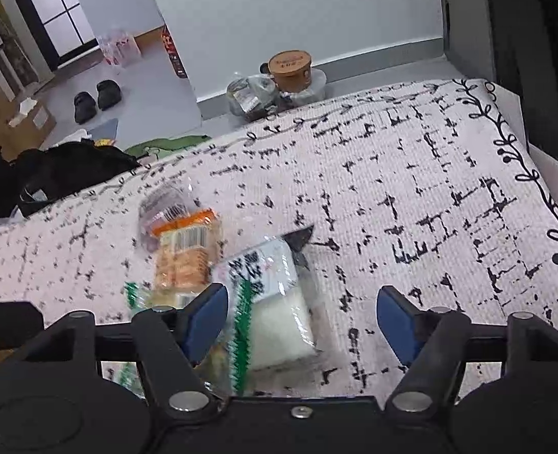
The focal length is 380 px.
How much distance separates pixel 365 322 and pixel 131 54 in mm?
2353

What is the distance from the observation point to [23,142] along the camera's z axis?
1565 mm

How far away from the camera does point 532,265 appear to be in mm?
151

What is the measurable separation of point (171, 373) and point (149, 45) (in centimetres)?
251.8

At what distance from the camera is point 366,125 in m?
0.278

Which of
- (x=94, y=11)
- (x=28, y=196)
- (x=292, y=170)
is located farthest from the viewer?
(x=94, y=11)

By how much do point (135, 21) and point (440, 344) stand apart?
260.2cm

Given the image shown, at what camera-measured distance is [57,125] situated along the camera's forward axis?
1.790 m

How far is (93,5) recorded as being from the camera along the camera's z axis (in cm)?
195.0

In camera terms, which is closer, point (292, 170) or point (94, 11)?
point (292, 170)

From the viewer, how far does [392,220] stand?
0.744 feet

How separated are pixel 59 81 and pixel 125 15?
0.839 meters

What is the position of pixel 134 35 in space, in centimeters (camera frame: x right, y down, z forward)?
(-97.2, -123.0, 215.0)

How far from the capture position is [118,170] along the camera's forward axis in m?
1.059

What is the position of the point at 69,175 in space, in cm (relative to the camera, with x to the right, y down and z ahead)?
(-61.2, -13.8, 98.5)

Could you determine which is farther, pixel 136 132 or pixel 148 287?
pixel 136 132

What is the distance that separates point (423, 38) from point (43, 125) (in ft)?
6.114

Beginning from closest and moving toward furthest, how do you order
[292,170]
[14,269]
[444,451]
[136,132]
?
[444,451] < [292,170] < [14,269] < [136,132]

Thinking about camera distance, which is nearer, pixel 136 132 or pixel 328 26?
pixel 328 26

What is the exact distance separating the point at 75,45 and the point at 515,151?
131.22 inches

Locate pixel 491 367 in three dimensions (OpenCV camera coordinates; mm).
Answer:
(98, 68, 150)

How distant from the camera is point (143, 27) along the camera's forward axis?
2123 mm

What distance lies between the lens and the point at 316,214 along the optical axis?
0.828 feet
